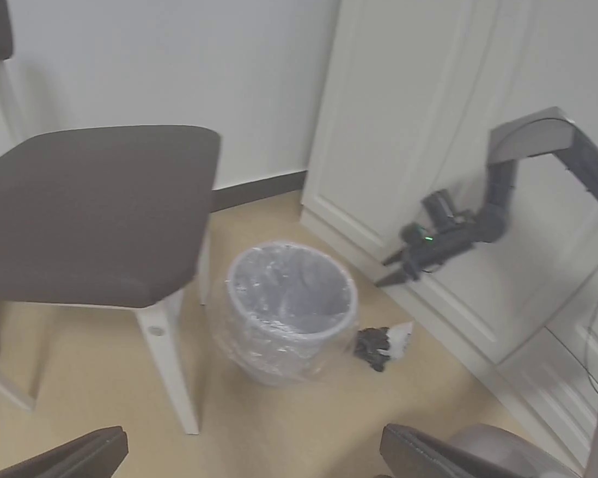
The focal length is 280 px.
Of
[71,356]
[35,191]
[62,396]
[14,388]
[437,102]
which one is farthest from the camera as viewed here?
[437,102]

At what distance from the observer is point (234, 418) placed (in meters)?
0.474

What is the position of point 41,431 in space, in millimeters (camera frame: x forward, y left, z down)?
(322, 500, 364)

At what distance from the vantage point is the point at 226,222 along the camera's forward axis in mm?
1006

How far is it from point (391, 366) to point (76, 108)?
102.0 centimetres

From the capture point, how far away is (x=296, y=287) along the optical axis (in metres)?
0.583

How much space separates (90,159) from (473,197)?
0.727 m

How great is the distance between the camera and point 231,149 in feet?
3.144

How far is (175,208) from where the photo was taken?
238 millimetres

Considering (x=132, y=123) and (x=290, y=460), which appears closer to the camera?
(x=290, y=460)

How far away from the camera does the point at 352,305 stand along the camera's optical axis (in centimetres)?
47.7

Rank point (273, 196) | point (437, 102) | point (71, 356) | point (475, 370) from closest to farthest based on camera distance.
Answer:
point (71, 356) < point (437, 102) < point (475, 370) < point (273, 196)

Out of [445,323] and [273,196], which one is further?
[273,196]

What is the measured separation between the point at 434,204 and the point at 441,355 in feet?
1.521

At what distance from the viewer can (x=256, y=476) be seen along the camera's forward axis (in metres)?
0.393

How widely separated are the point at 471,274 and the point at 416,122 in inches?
15.16

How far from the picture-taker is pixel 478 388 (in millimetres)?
666

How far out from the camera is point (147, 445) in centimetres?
38.2

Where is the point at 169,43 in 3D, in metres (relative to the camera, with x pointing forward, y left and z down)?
(0.624, 0.310, -0.527)

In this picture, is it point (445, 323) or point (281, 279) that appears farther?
point (445, 323)

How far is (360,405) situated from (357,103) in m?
0.765

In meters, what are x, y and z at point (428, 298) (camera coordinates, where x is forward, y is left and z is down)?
(0.755, -0.366, 0.155)

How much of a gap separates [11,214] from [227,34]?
77.6 centimetres
